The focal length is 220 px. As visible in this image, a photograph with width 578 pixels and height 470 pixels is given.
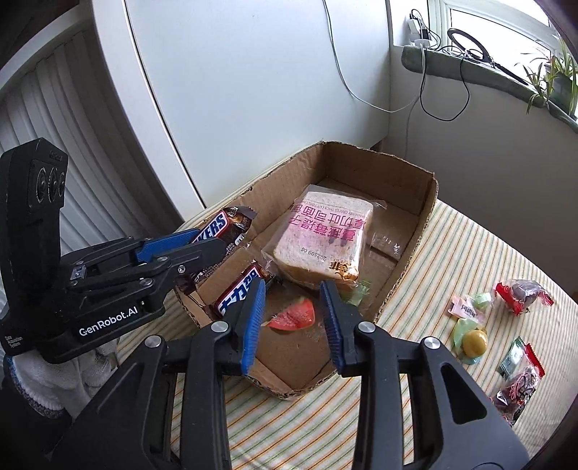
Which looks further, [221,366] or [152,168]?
[152,168]

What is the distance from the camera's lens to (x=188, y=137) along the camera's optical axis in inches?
10.25

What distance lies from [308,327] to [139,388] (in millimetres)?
157

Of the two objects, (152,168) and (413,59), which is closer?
(152,168)

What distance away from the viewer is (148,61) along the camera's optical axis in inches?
6.45

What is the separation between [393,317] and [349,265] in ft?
0.233

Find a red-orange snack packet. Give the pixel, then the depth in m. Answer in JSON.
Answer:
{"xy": [294, 315], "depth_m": 0.190}

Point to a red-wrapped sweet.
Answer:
(524, 291)

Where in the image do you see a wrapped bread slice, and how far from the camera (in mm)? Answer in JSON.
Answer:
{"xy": [322, 238], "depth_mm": 198}

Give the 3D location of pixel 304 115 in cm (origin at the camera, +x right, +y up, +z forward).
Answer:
(2.6, 21.4, 38.3)

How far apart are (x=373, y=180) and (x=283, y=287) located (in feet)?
0.582

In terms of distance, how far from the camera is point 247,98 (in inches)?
11.41

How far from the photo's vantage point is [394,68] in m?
0.470

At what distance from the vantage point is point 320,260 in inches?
7.30

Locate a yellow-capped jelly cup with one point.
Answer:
(473, 342)

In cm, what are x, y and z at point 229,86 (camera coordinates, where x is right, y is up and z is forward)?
(-8.5, 19.9, 26.1)

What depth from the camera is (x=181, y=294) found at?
16.6 centimetres

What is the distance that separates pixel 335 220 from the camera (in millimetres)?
209

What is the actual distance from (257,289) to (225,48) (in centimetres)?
30.4

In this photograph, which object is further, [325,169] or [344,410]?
[325,169]

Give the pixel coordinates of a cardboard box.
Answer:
(400,269)

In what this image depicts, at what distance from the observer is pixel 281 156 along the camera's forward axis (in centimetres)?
39.9
